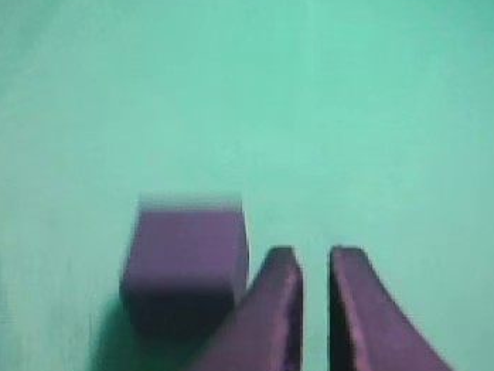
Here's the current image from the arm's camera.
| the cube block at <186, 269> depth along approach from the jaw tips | 17.1 centimetres |
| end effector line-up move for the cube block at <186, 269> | Left by 5.6 centimetres, then down by 14.2 centimetres |
